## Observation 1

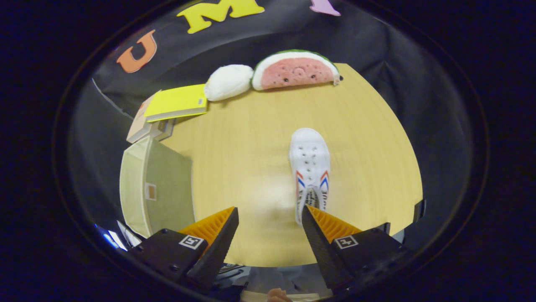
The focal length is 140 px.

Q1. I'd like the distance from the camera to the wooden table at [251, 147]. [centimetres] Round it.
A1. 34 centimeters

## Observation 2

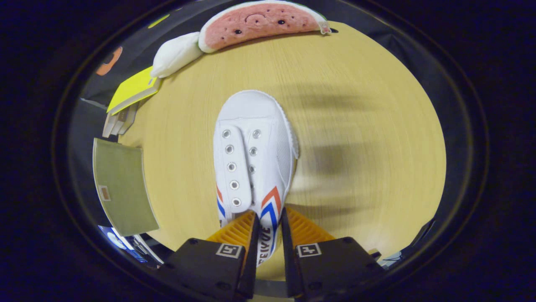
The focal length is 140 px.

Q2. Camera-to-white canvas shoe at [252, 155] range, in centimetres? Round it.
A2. 12 centimeters

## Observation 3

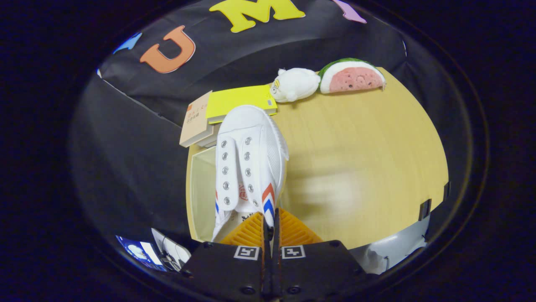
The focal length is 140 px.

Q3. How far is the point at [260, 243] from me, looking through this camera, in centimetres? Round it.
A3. 8 centimeters

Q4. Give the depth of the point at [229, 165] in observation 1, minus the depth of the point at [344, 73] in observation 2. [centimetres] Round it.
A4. 18 centimeters

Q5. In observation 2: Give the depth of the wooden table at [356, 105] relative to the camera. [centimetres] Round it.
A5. 14 centimeters

